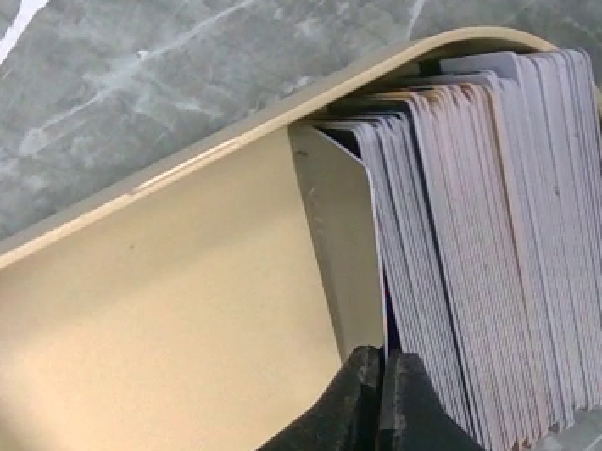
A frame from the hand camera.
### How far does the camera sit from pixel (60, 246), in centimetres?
roughly 19.7 cm

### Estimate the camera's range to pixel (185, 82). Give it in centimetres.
roughly 19.8 cm

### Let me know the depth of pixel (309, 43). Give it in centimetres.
roughly 20.2 cm

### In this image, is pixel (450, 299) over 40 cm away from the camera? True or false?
false

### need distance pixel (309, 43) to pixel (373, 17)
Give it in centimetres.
roughly 1.9 cm

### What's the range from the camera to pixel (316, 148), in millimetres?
roughly 178 mm

